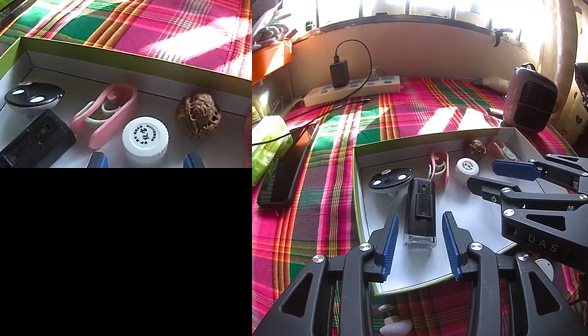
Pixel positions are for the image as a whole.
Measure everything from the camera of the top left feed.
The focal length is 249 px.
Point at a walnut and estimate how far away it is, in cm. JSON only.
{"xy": [197, 115], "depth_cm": 13.9}
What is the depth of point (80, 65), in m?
0.18
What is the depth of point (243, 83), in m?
0.14
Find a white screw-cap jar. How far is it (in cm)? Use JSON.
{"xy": [145, 136], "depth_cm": 14.0}
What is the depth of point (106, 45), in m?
0.22
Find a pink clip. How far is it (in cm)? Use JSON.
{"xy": [105, 115], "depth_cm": 15.7}
